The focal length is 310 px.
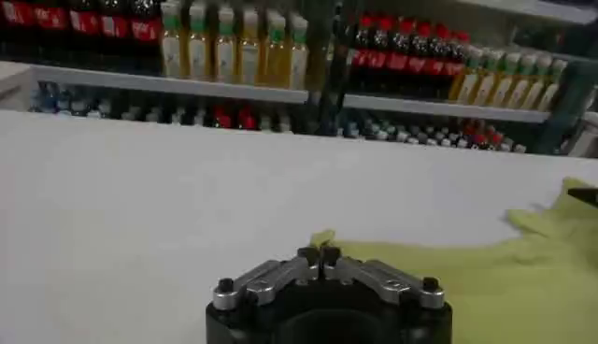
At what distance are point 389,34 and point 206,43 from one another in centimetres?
56.6

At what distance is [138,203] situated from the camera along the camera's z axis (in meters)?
0.296

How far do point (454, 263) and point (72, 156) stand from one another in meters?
0.423

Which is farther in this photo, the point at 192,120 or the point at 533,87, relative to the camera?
the point at 533,87

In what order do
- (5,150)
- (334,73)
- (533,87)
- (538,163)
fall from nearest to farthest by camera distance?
(5,150) < (538,163) < (334,73) < (533,87)

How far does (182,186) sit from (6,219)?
0.142 m

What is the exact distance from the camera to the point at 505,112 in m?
1.145

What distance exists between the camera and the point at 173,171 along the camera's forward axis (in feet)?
1.162

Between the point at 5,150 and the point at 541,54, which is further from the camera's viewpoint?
the point at 541,54

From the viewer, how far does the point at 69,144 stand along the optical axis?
36.8 cm

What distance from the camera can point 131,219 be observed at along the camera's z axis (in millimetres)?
276

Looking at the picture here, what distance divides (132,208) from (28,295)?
102 mm

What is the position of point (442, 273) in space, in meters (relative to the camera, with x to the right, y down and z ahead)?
(0.130, 0.089, 0.279)

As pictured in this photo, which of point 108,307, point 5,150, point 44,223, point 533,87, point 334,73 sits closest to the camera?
point 108,307

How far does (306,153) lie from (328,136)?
53.6 cm

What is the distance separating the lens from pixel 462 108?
3.624ft

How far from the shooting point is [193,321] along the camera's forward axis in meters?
0.203

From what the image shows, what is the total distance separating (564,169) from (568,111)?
836 mm

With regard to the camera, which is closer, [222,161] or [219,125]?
[222,161]

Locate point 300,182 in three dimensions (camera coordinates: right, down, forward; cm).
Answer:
(0.1, 0.8, 37.5)

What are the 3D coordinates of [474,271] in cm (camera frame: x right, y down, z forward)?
(16.3, 9.0, 28.7)

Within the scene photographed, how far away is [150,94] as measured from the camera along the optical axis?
1.091 metres

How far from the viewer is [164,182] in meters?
0.332
